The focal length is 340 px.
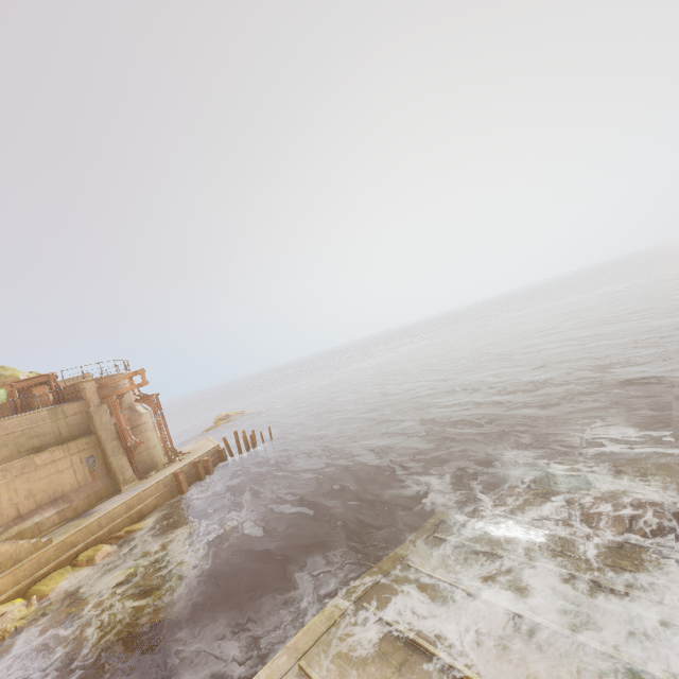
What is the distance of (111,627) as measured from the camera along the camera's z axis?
10594 millimetres

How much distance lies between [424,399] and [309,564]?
65.1 feet

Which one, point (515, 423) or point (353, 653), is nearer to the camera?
point (353, 653)

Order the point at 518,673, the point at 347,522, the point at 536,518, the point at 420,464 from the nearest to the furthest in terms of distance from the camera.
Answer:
the point at 518,673
the point at 536,518
the point at 347,522
the point at 420,464

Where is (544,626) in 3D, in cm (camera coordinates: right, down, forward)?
(371, 518, 613)

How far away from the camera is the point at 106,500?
19.2 meters

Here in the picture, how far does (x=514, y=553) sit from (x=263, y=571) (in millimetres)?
8327

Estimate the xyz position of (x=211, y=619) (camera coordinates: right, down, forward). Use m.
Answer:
(-3.85, 8.42, 10.23)

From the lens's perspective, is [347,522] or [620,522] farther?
[347,522]

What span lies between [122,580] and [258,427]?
2936 centimetres

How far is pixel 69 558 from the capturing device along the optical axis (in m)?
14.8

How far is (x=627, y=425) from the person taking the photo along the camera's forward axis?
14.1m

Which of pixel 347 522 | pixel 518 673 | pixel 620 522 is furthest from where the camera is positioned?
pixel 347 522

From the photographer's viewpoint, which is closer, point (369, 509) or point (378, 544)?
point (378, 544)

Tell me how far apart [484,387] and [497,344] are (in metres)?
23.4

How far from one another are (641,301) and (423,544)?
5220 centimetres

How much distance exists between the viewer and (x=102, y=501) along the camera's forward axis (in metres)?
18.9

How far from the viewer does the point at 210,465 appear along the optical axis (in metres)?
23.6

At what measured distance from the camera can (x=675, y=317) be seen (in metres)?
30.0

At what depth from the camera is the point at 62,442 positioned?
18.6 metres

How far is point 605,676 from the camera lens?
514cm

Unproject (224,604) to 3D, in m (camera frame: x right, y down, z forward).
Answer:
(-3.62, 8.33, 10.68)

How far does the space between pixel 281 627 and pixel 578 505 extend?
348 inches
